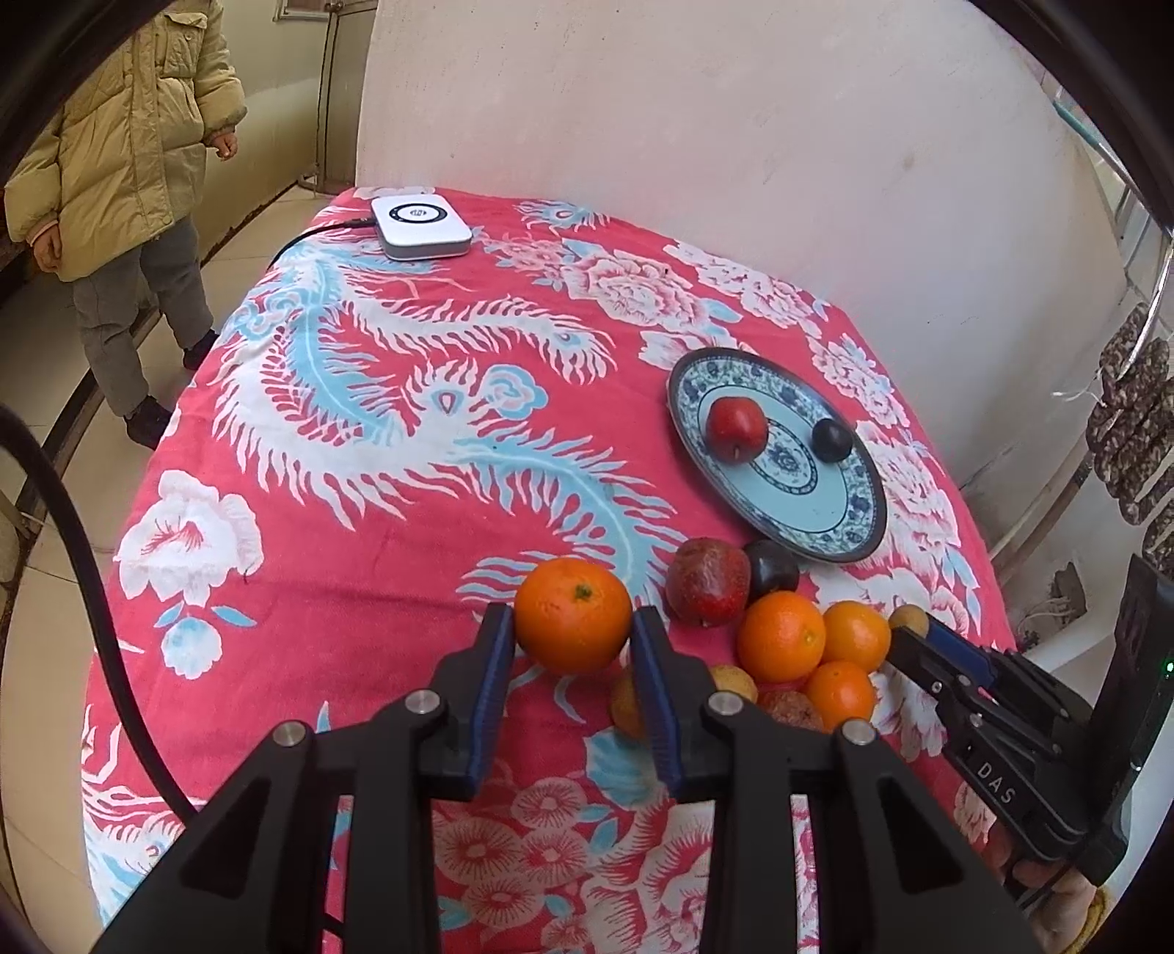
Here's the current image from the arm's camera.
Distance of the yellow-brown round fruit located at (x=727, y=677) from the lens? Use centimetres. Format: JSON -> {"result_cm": 13.0}
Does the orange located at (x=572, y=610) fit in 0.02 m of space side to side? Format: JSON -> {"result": false}
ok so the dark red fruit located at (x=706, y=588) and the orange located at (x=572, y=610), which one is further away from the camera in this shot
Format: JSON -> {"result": "dark red fruit"}
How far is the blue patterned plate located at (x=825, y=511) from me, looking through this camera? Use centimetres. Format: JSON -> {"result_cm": 21.2}
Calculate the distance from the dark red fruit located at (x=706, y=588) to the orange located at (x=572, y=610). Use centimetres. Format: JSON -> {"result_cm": 5.4}
